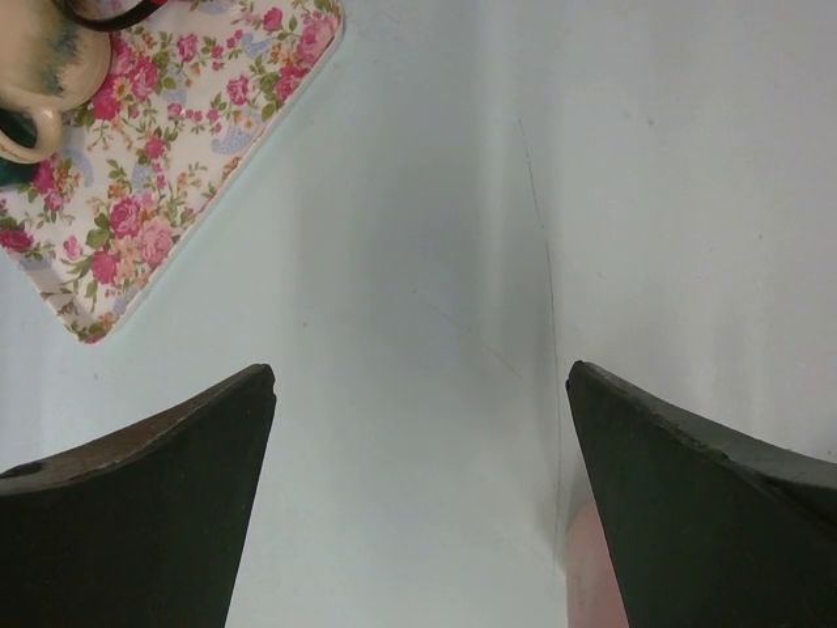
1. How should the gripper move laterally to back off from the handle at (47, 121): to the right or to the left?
right
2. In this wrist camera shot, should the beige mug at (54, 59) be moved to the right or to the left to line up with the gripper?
right
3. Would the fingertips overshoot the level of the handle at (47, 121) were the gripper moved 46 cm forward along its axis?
yep
